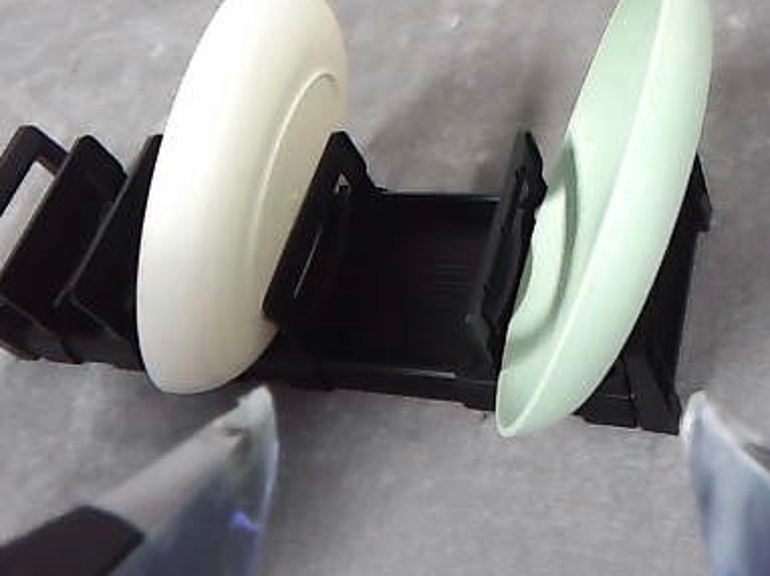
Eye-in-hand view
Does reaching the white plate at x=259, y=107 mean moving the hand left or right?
Left
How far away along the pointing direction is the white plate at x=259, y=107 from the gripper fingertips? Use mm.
225 mm
